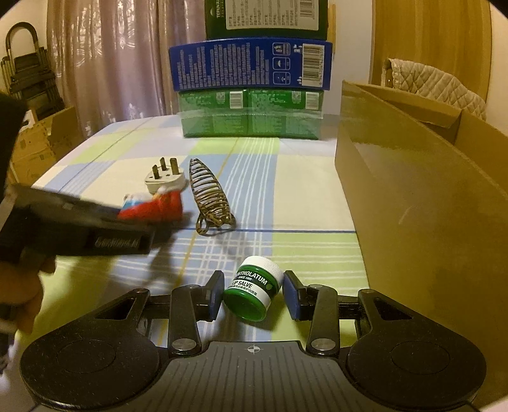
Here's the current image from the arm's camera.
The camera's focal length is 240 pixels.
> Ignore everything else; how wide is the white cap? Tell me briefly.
I'd estimate 25 mm.
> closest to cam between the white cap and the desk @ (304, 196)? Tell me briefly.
The white cap sits closer.
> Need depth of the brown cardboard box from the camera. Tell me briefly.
The depth is 98 mm.
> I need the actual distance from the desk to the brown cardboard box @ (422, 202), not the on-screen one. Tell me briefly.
About 178 mm apart.
